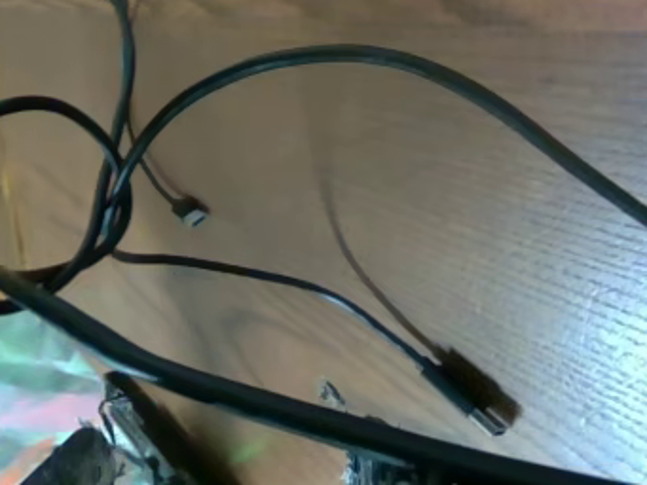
Input: In the actual world, pixel <137, 35> is how far from pixel <465, 343>? No need to be exact. Tell me briefly.
Output: The actual distance between pixel <137, 35> and pixel <465, 343> is close to 0.32 metres.
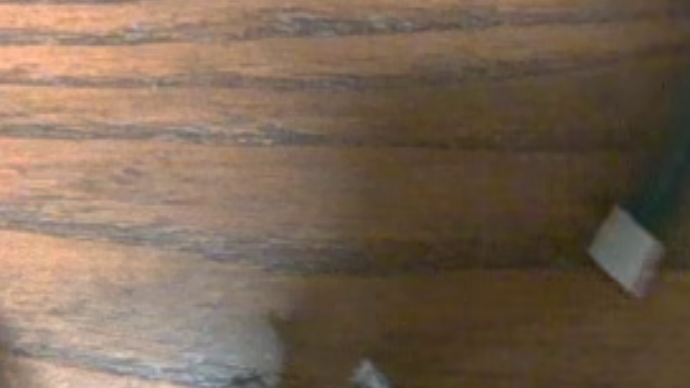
Input: In the actual world, pixel <107, 135> is how far from pixel <315, 346>? No need to be exact. Tell me briefly.
Output: The actual distance between pixel <107, 135> and pixel <315, 346> is close to 0.04 metres.
